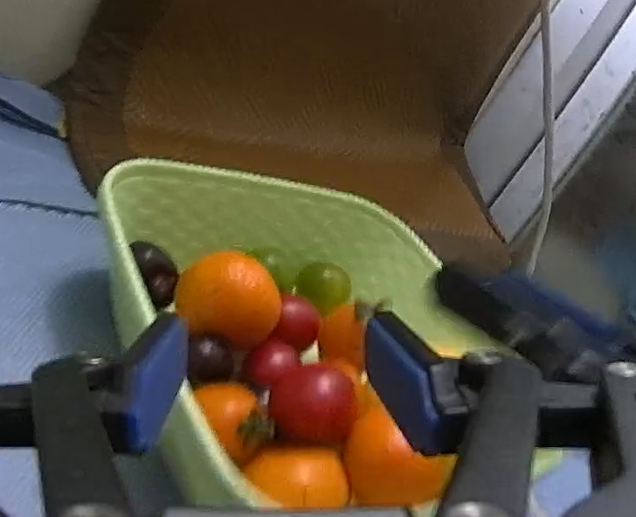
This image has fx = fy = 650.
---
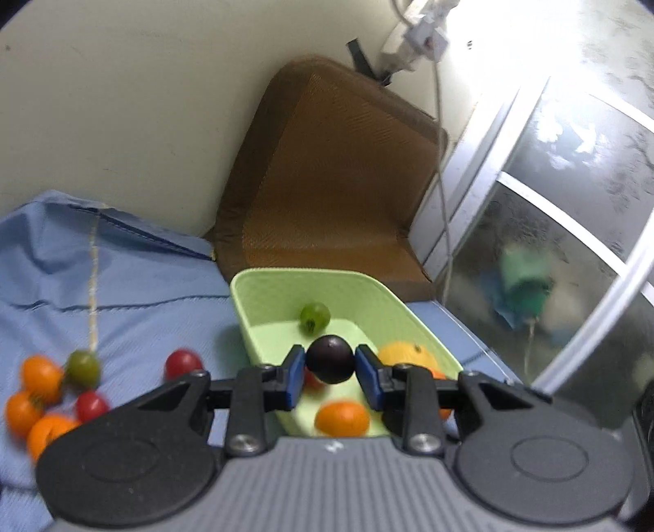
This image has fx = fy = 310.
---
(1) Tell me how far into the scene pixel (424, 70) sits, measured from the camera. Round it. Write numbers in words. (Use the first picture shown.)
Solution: fifty centimetres
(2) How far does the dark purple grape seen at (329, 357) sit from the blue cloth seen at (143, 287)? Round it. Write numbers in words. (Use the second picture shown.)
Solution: twenty centimetres
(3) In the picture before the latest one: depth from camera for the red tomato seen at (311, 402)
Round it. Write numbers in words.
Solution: twenty centimetres
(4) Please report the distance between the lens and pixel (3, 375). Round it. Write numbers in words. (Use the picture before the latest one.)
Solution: twenty centimetres
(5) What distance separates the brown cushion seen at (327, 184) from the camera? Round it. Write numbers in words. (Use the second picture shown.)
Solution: forty centimetres
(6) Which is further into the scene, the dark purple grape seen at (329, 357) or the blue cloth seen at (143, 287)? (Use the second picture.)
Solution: the blue cloth
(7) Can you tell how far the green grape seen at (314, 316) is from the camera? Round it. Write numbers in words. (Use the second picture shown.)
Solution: twenty-eight centimetres
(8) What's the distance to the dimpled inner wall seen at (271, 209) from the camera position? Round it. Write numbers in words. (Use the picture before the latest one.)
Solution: thirty-one centimetres
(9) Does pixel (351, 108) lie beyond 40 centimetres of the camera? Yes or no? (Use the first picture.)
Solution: yes
